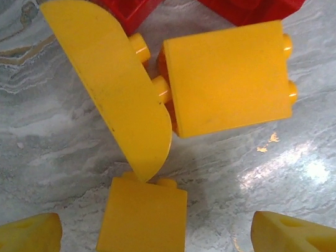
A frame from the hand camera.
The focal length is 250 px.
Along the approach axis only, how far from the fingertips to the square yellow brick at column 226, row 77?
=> Around 0.9 centimeters forward.
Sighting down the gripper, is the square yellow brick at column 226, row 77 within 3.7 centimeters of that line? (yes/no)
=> No.
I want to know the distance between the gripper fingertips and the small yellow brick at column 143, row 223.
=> 0.5 centimeters in a straight line.
